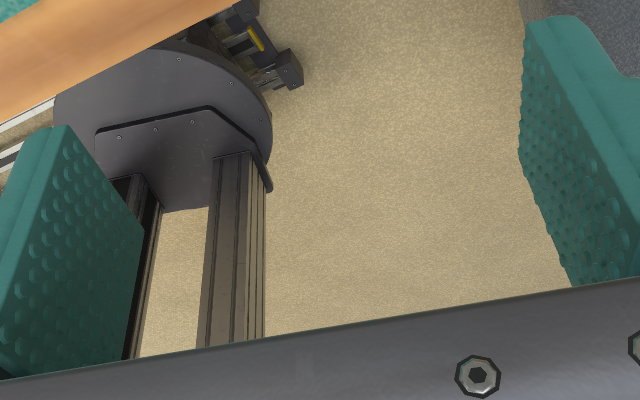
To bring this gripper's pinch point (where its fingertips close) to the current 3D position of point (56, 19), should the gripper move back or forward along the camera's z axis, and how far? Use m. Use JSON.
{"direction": "forward", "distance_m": 0.241}

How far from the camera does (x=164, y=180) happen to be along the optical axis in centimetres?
124.3

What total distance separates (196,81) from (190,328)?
135.2 centimetres

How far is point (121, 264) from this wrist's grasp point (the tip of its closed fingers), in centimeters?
5.2

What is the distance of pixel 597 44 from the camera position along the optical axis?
0.335 feet

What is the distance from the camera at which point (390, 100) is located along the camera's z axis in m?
1.442

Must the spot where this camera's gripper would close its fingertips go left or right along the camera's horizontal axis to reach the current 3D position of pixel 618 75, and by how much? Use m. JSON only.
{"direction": "right", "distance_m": 0.052}

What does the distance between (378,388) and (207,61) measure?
104.5 cm

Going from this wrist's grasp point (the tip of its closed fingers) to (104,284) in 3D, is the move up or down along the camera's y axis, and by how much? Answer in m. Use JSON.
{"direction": "down", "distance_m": 0.032}

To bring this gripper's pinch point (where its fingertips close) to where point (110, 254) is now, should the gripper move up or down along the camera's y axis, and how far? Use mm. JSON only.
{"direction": "down", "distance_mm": 26}

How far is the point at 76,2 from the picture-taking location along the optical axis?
36.4 cm

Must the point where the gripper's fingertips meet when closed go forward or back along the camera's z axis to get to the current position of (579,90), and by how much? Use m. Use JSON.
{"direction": "back", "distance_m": 0.035}

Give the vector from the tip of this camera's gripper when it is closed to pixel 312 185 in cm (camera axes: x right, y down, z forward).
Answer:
(-1.9, -2.8, 152.3)

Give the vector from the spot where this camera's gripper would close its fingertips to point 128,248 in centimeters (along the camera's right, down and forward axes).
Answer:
(-4.3, 2.5, 0.7)

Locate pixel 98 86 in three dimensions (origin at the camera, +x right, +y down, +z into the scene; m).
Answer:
(-0.412, -0.211, 1.074)

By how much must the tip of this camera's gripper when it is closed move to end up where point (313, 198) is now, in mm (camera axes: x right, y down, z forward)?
(-16, 9, 1564)

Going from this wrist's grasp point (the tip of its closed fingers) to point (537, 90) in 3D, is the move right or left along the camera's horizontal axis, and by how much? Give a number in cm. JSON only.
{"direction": "right", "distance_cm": 4.4}

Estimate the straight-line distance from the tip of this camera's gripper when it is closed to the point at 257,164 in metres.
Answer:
1.103

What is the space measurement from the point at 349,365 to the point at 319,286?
1.994 metres

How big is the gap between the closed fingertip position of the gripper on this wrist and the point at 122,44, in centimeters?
30.3
